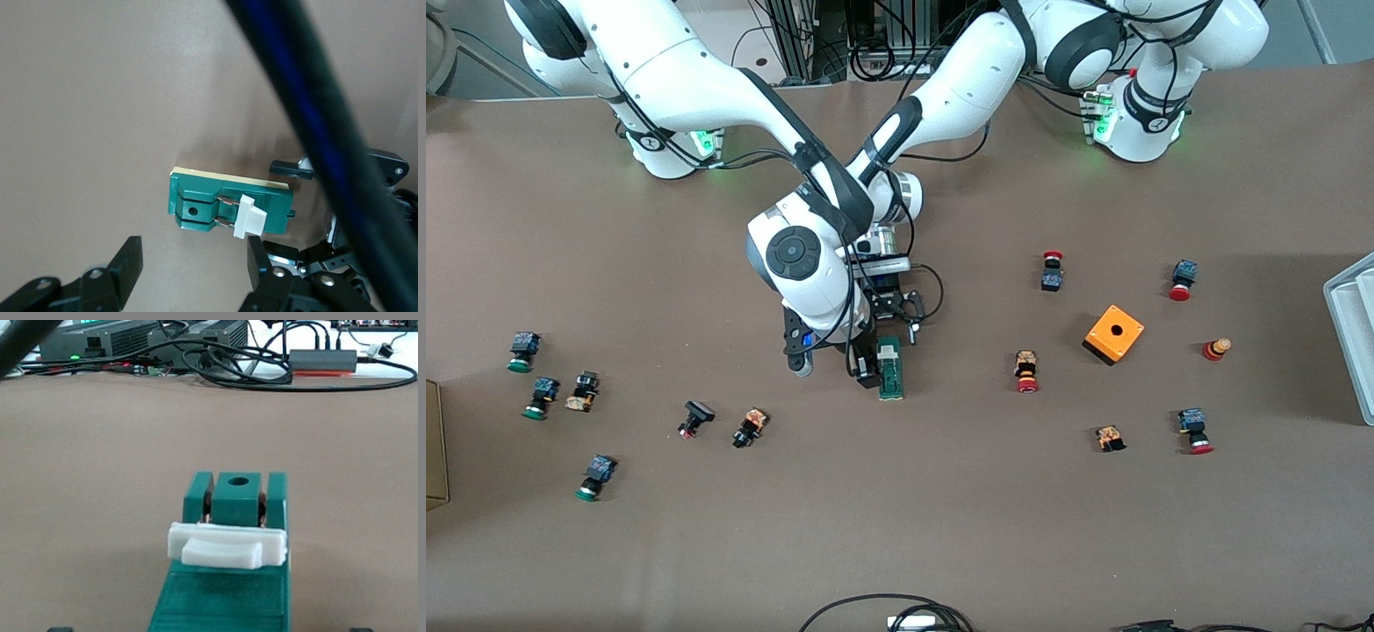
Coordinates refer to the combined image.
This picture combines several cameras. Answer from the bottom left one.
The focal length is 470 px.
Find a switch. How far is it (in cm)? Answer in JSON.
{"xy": [221, 611], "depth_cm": 14.8}
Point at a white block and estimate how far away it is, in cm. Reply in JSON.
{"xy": [226, 543], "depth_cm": 15.0}
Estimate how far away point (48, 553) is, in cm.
23.7
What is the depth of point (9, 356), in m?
0.093
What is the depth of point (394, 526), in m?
0.255
